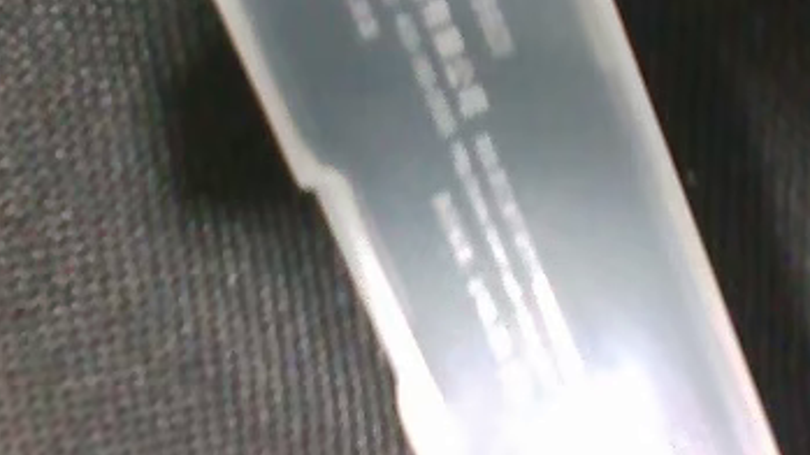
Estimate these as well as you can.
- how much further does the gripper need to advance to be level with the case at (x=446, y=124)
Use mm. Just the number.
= 13
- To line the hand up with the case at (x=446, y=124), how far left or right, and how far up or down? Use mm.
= 5 to the left and 21 up
